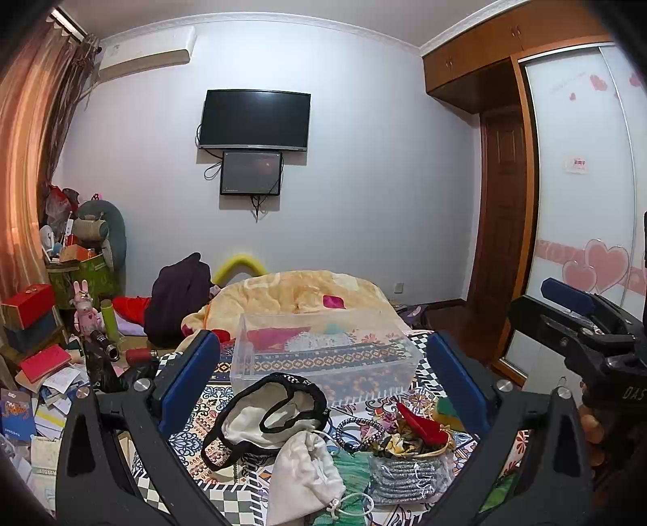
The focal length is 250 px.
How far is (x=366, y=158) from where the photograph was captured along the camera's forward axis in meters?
1.739

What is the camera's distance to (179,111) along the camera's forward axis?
128.5 centimetres

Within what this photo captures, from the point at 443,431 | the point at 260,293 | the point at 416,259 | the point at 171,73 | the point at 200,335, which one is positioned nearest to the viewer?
the point at 200,335

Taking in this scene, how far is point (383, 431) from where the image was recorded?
233 millimetres

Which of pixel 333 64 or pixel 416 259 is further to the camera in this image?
pixel 416 259

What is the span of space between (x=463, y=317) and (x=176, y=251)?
2.519 metres

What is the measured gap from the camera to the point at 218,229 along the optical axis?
1569 millimetres

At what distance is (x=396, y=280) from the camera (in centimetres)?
205.9

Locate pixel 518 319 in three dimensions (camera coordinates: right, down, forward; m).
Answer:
(0.101, 0.030, 0.098)

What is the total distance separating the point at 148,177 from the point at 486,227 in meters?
2.878

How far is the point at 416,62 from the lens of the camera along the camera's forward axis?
5.422 feet

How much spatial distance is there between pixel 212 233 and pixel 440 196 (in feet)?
6.216

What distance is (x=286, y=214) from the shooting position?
1677mm

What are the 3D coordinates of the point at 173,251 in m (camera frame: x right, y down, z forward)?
(-1.047, -0.070, 1.503)

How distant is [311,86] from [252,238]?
1206mm

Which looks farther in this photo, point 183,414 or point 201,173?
point 201,173

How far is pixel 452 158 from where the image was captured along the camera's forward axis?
1.962m

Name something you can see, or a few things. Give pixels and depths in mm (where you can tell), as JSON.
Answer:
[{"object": "black-rimmed knit hat", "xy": [267, 413], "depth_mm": 232}, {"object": "yellow blanket", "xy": [295, 295], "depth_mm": 934}, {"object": "clear plastic box", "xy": [324, 358]}, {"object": "white drawstring pouch", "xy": [305, 469], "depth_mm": 156}, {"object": "wooden door", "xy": [502, 227], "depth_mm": 1823}, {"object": "green cloth", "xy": [352, 469], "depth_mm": 184}]
